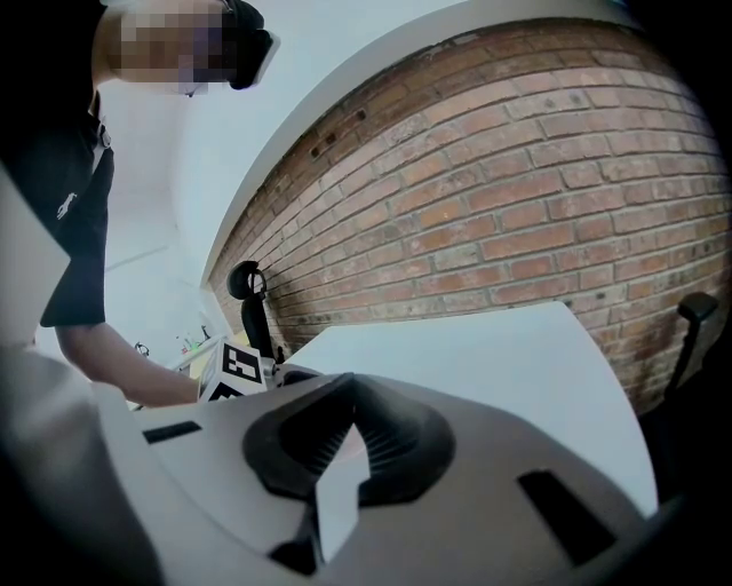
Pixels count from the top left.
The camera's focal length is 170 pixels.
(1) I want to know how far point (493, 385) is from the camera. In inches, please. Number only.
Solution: 8.3
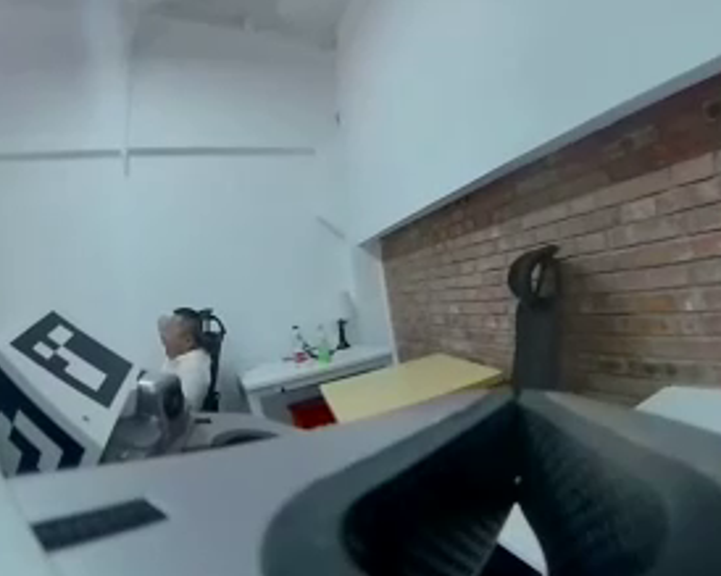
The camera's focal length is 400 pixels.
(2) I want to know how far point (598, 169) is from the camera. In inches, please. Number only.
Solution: 33.3
